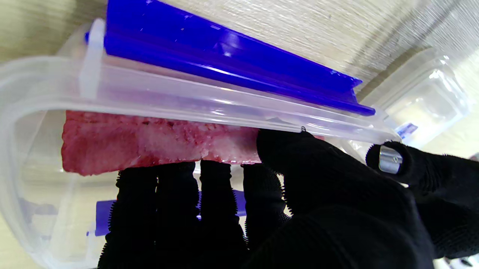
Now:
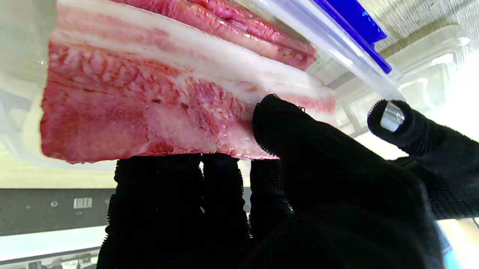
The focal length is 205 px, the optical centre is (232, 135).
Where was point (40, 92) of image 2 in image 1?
[65, 191]
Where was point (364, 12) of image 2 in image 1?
[332, 71]
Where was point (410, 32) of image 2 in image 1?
[387, 65]
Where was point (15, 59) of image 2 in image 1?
[43, 171]
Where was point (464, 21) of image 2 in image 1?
[436, 43]
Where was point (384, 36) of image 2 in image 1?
[360, 81]
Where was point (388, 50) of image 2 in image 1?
[372, 83]
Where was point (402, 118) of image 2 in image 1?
[400, 157]
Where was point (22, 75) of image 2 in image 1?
[49, 181]
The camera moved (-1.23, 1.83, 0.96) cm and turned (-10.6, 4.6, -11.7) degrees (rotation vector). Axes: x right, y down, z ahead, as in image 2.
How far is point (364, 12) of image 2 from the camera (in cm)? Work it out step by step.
Same point in image 1: (332, 71)
Lens distortion: small
Without the rotation = (332, 71) rotated by (10.6, -4.6, 11.7) degrees = (333, 51)
Disparity in y = 51 - 12 = 39 px
Pixels from centre = 51 - 135 = -84 px
Depth = (focal length × move down - pixels from centre × move ahead) / disparity = (205 × 1.83 - (-84) × 0.96) / 39 = (375.15 - (-80.64)) / 39 = 455.79 / 39 = 11.7 cm
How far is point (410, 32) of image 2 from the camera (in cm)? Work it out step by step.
Same point in image 1: (387, 65)
Lens distortion: small
Without the rotation = (387, 65) rotated by (10.6, -4.6, 11.7) degrees = (386, 58)
Disparity in y = 58 - 32 = 26 px
Pixels from centre = 58 - 135 = -77 px
Depth = (focal length × move down - pixels from centre × move ahead) / disparity = (205 × 1.83 - (-77) × 0.96) / 26 = (375.15 - (-73.92)) / 26 = 449.07 / 26 = 17.3 cm
